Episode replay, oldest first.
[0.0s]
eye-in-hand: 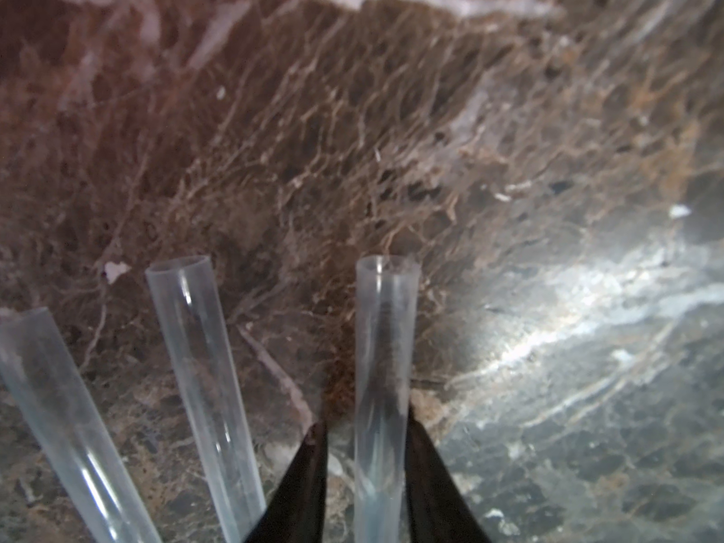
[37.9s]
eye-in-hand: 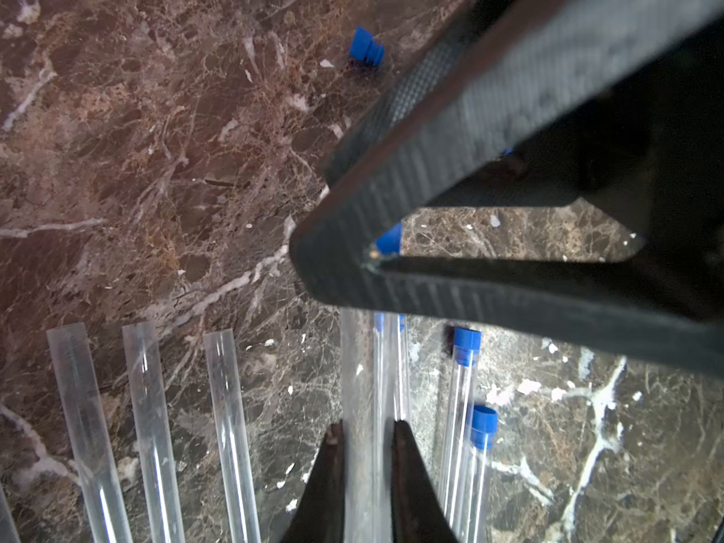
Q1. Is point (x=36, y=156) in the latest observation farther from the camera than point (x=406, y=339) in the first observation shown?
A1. Yes.

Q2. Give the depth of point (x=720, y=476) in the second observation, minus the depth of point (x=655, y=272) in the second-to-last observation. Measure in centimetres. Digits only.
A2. 13.1

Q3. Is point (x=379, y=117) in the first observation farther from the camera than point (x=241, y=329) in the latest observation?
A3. No.

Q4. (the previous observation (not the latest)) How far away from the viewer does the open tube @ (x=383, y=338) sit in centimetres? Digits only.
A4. 8.8

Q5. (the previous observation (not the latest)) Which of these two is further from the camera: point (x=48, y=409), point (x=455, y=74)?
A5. point (x=48, y=409)

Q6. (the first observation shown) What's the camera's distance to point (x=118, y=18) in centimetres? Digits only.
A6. 7.3

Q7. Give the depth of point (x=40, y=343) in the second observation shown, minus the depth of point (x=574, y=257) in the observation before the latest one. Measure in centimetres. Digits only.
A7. 9.1

